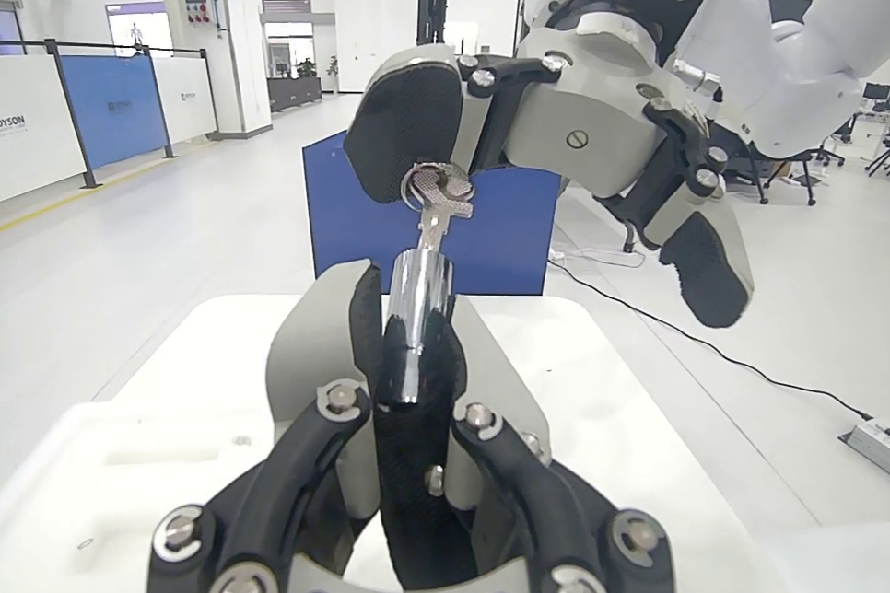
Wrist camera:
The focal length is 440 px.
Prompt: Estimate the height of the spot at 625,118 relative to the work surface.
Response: 11.8 in.

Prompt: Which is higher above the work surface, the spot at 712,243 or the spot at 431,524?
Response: The spot at 712,243.

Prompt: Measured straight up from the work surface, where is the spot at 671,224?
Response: 10.3 in.

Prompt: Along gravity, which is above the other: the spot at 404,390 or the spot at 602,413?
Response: The spot at 404,390.

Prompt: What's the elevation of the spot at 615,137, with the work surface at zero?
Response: 11.5 in.

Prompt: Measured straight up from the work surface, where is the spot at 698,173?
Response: 11.1 in.

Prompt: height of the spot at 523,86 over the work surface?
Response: 12.2 in.

